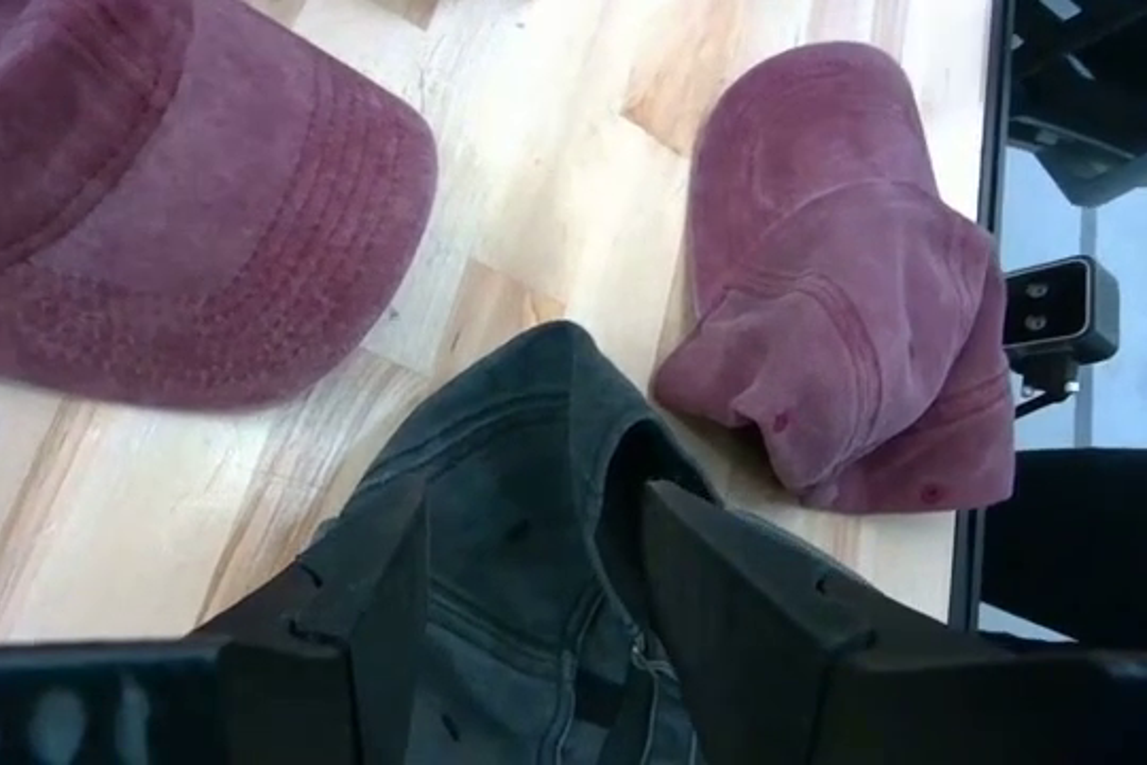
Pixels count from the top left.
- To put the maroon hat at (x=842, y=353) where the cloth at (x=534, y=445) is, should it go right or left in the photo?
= left
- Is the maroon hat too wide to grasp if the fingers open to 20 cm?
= No
